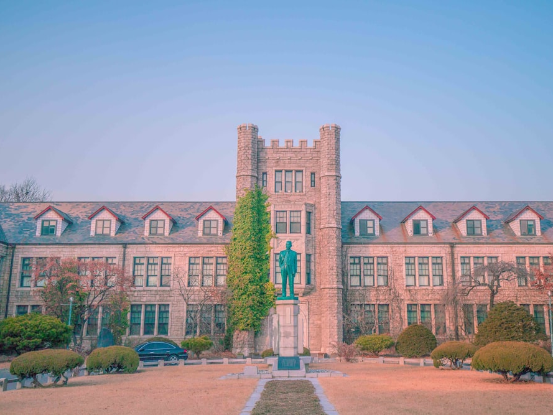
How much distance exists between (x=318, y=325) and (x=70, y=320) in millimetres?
16084

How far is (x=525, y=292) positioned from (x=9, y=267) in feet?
122

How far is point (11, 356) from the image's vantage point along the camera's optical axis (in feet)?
118

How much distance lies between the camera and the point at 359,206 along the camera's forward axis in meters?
45.2

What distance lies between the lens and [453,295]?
38070 mm

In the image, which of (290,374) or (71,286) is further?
(71,286)

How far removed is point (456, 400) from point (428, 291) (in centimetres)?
2517

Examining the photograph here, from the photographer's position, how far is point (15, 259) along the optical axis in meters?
40.7

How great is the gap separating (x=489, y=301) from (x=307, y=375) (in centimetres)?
2166

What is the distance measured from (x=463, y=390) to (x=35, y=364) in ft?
46.3

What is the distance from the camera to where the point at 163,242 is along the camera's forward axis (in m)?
41.2

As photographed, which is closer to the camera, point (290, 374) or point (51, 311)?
point (290, 374)

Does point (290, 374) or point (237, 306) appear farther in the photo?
point (237, 306)

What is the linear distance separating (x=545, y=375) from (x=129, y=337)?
91.4ft

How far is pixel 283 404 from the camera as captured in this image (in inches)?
590

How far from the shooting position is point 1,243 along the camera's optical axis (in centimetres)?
4005

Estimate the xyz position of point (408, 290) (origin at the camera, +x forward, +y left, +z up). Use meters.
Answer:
(40.02, -9.55, -5.96)

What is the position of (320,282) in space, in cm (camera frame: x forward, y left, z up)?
(3918, -307, -529)

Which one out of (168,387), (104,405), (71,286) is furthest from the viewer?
(71,286)

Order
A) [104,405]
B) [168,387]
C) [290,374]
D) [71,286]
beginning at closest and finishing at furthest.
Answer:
[104,405] → [168,387] → [290,374] → [71,286]

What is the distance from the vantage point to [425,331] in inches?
1273

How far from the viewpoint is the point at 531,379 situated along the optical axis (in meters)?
19.8

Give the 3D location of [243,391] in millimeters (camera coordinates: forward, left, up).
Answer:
(18112, 1068, -5955)
